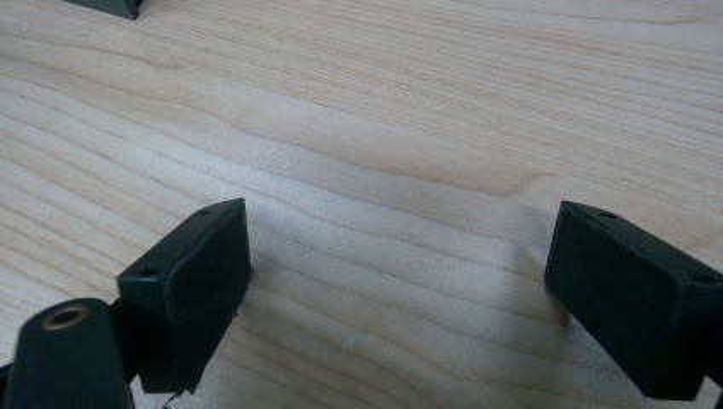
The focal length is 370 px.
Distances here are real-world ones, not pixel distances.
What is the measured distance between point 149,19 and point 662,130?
201 mm

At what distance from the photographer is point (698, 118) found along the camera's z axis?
0.422ft

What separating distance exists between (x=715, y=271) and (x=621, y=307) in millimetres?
15

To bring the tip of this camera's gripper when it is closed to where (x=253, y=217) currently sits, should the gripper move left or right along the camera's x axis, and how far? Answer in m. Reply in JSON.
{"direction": "left", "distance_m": 0.041}

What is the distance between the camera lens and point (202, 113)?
130 mm

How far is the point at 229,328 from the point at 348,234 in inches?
1.61

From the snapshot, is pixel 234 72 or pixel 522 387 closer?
pixel 522 387

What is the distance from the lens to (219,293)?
76mm

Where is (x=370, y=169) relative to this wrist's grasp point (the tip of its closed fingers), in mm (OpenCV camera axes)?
(-6, -20, 7)

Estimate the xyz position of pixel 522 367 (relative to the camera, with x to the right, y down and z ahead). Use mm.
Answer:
(41, 40, 92)

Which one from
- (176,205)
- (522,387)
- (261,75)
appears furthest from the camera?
(261,75)

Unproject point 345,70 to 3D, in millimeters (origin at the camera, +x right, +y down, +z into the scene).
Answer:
(-6, -51, 139)

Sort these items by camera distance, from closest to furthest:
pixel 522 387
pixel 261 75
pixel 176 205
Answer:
pixel 522 387, pixel 176 205, pixel 261 75

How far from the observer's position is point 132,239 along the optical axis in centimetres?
10.8

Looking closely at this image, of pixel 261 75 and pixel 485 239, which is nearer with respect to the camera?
pixel 485 239

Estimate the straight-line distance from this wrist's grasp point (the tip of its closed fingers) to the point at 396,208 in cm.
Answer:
0.8

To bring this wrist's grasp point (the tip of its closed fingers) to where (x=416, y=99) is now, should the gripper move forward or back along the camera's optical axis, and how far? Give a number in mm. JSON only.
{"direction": "forward", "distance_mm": 20}

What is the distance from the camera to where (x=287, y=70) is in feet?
0.457

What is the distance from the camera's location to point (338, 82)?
137 mm

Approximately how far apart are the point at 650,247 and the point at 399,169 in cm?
6.8

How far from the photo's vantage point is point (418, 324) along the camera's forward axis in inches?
3.81

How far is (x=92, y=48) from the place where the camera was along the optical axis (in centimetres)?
14.6

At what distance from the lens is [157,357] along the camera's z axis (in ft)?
0.207

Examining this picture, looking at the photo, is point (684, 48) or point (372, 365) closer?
point (372, 365)

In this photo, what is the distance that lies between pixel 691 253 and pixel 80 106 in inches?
8.00

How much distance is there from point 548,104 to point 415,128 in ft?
0.162

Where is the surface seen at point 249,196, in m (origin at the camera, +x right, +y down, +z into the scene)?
(-0.034, -0.003, 0.114)
